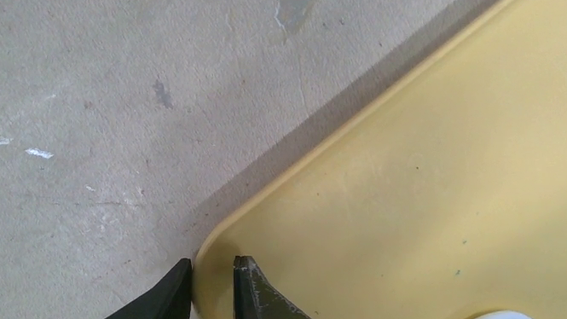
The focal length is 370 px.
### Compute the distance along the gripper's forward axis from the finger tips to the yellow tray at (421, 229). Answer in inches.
Around 0.6 inches.

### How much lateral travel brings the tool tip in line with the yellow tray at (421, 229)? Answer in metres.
Right by 0.088 metres.

